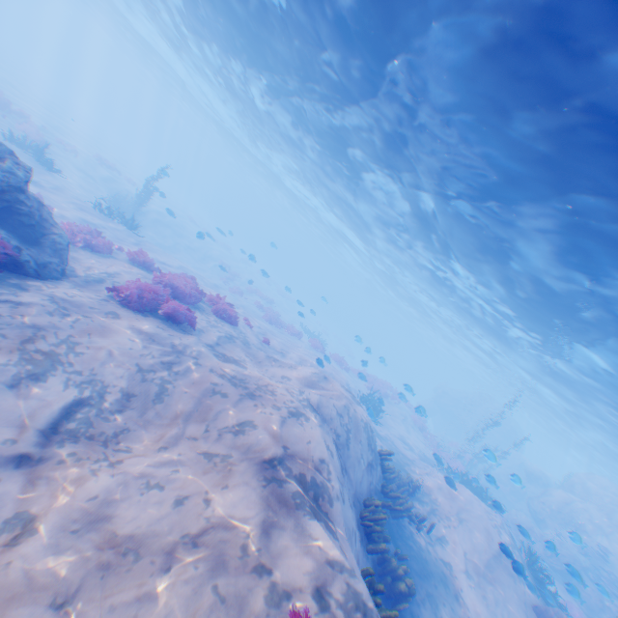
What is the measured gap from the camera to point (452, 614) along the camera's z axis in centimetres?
896

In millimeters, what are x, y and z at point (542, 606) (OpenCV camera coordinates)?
(8160, 10424, 10812)

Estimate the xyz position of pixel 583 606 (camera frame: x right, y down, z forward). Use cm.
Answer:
(1539, 1669, 1731)

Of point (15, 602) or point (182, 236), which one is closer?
point (15, 602)

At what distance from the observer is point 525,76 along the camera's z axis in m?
7.71

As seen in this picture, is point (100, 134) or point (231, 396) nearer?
point (231, 396)

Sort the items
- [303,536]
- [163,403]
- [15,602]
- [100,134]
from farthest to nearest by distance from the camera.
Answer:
[100,134] > [163,403] > [303,536] > [15,602]

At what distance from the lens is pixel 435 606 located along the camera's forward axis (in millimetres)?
8812

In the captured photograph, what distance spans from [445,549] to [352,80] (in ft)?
61.6

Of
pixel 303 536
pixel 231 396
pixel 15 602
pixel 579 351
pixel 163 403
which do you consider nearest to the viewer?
pixel 15 602

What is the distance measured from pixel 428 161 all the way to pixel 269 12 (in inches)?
372

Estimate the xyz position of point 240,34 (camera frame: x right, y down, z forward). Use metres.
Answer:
(-3.76, -15.17, 17.06)

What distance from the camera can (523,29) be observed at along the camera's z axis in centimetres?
691

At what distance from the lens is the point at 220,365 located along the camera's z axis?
27.2ft

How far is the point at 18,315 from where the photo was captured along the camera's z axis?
228 inches

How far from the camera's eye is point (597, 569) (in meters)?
19.4

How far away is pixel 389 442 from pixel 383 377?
5052 cm

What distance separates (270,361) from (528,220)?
11328 millimetres

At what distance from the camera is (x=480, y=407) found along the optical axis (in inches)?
1679

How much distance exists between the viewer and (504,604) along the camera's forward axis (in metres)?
10.4

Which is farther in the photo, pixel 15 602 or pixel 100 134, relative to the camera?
pixel 100 134

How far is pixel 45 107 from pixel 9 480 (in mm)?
42596

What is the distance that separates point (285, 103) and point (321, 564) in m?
23.6
